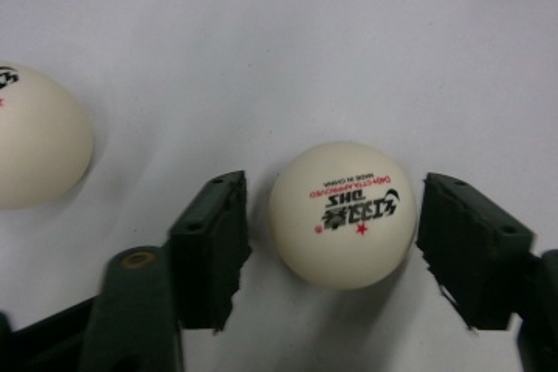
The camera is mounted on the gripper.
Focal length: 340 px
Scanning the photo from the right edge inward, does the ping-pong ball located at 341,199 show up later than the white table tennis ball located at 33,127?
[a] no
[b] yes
a
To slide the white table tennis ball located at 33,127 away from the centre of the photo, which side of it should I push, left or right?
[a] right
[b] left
a
